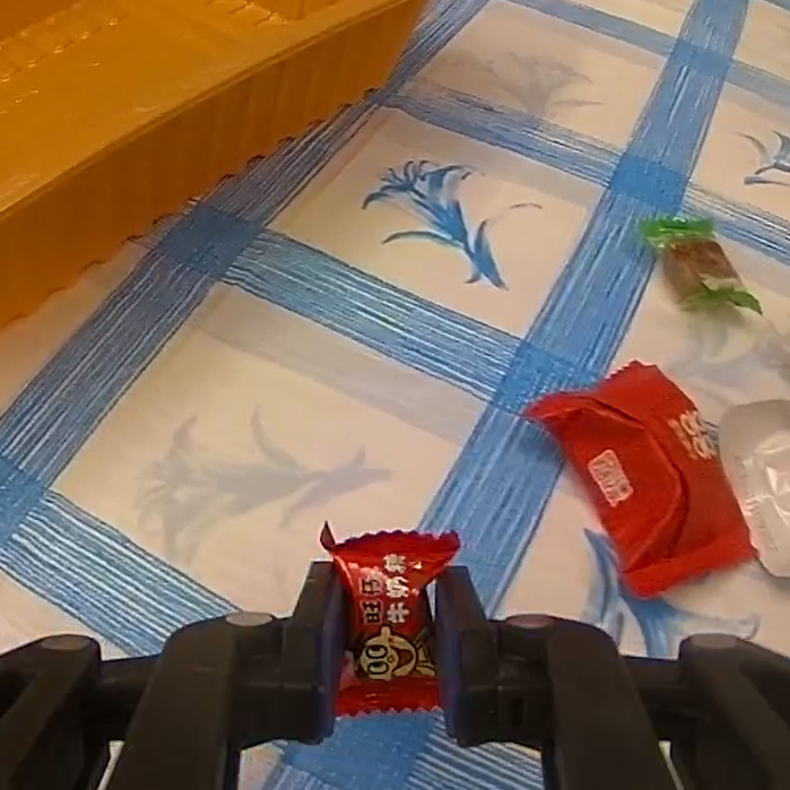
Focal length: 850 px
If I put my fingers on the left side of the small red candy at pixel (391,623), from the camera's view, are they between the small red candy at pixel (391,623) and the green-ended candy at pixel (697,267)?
no
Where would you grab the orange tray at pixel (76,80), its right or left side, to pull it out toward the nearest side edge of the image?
left
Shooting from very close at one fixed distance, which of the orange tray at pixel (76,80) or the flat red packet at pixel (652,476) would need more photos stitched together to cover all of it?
the orange tray
